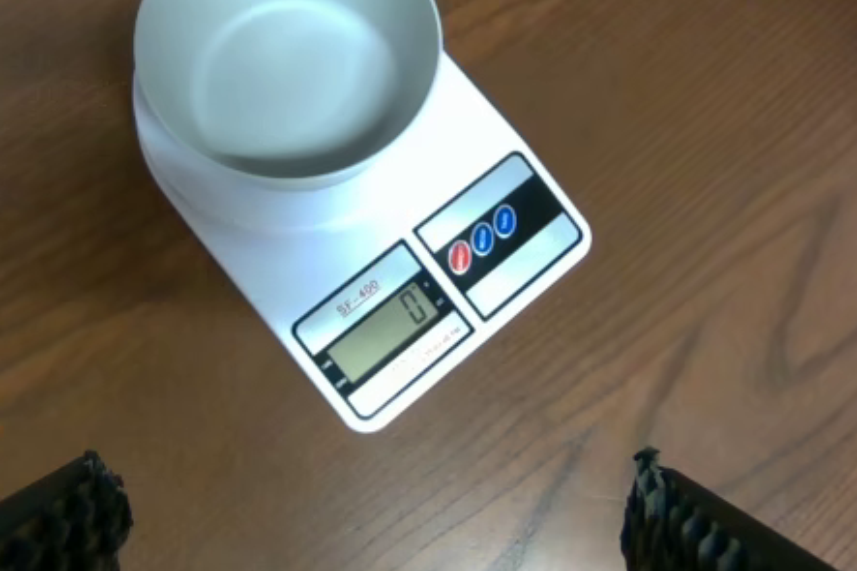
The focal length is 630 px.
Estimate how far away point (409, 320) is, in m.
0.293
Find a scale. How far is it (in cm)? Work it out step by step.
Pixel: (389, 258)
Opposite edges: (227, 274), (470, 83)
Span in pixels = √((470 − 227)² + (274 − 83)²) = 309 px
True span ≈ 15.2 cm
Depth = focal length × true span ÷ span in pixels = 630 × 15.2 ÷ 309 = 31.0 cm
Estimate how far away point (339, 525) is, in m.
0.289
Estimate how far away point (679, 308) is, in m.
0.320
